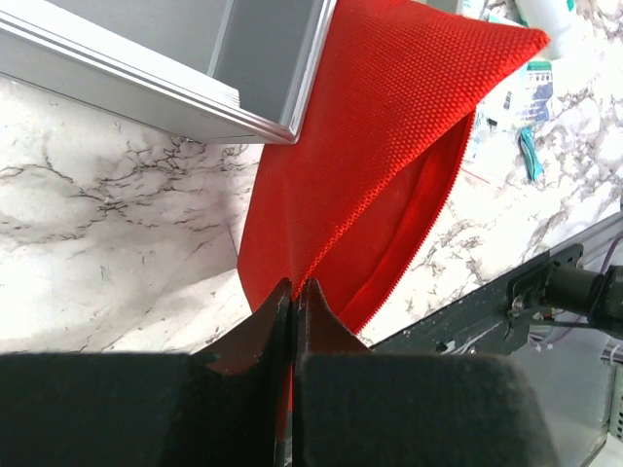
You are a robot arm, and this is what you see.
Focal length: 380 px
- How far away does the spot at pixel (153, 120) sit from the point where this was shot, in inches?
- approximately 7.8 in
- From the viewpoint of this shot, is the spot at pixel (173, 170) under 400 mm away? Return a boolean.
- true
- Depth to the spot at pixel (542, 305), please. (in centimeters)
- approximately 53.9 cm
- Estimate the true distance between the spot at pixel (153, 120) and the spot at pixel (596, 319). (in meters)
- approximately 0.538 m
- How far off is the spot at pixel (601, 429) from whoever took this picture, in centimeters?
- approximately 85.3 cm
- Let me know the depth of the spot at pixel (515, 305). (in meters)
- approximately 0.505 m
